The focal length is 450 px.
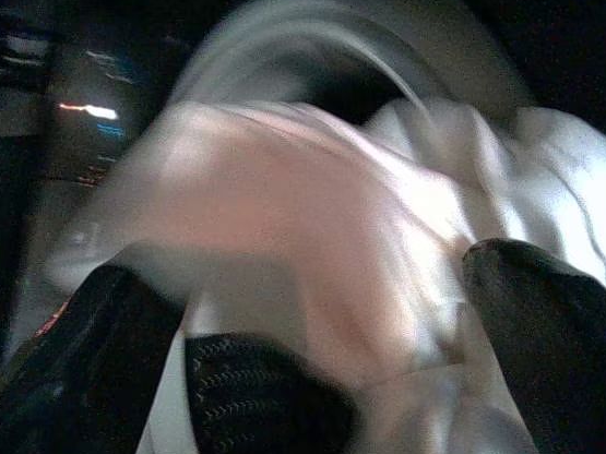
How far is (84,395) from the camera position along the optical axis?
6.5 cm

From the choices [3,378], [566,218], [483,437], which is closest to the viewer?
[3,378]

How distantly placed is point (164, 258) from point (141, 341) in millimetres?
17

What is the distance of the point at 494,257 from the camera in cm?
8.3

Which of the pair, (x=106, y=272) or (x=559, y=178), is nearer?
(x=106, y=272)

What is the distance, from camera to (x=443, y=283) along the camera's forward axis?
0.10 m

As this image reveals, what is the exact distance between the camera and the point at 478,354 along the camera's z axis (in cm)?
8.7

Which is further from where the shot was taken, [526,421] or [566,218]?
[566,218]

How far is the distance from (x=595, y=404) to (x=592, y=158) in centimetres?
8.1

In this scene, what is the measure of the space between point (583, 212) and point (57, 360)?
0.12 meters

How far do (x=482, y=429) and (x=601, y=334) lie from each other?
2.8cm

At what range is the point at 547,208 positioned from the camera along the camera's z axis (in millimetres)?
114

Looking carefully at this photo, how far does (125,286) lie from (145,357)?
13 millimetres

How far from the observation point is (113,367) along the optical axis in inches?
2.64

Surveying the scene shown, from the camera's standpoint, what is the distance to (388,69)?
23.7 centimetres

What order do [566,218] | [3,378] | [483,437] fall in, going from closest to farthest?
1. [3,378]
2. [483,437]
3. [566,218]

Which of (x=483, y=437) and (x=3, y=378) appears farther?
(x=483, y=437)

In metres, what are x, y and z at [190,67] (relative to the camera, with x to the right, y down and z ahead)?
(-0.086, -0.123, 0.337)

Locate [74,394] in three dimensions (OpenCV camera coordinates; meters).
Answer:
(-0.033, 0.024, 0.064)

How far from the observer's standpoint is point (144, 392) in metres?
0.07

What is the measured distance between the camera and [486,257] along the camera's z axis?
86mm

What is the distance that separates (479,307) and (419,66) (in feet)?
0.56

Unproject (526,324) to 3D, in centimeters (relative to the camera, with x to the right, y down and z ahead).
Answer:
(3.8, 1.6, 7.6)
